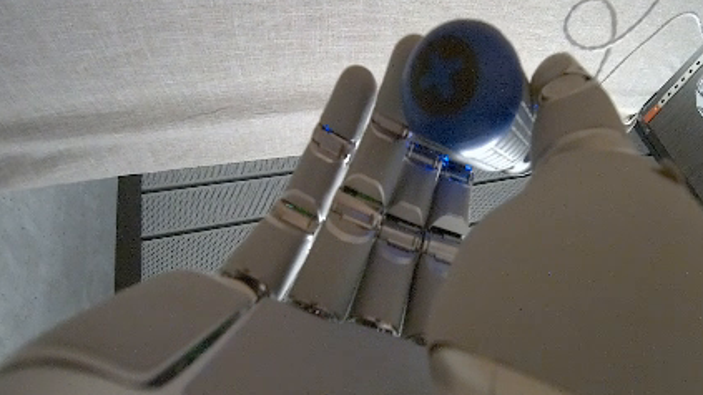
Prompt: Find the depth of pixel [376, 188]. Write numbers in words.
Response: eleven centimetres

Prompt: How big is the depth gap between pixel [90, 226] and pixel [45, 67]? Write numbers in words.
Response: sixty-seven centimetres

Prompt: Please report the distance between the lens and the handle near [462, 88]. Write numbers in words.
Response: ten centimetres

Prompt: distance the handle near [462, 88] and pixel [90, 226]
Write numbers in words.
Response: one hundred thirty-nine centimetres

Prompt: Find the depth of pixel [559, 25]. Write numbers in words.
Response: sixty-six centimetres

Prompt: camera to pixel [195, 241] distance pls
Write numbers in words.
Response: one hundred forty-one centimetres

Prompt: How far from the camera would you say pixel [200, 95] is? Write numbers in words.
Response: sixty-four centimetres

